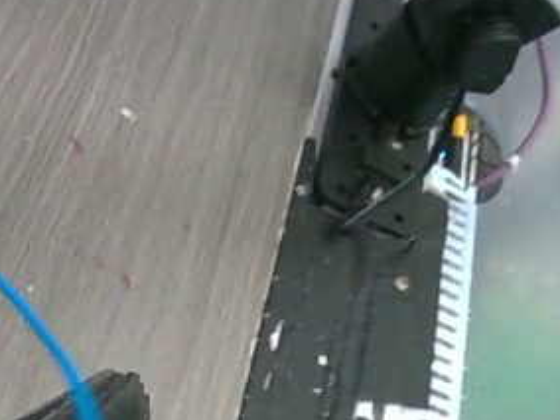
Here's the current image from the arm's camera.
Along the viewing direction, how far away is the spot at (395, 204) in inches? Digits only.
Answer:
18.3
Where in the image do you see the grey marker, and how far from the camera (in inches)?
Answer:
not visible
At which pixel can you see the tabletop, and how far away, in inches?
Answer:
(140, 12), 17.8 inches
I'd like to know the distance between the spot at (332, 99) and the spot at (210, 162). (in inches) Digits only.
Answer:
4.1
